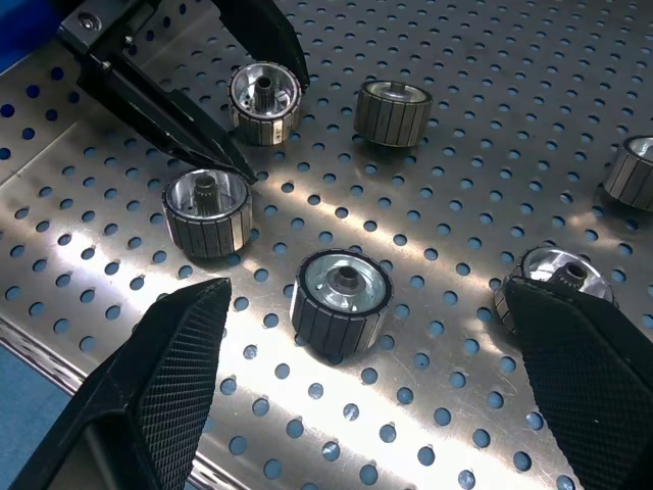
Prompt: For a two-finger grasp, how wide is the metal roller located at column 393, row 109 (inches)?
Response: 1.7 in

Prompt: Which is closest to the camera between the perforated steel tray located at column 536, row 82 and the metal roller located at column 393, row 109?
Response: the metal roller

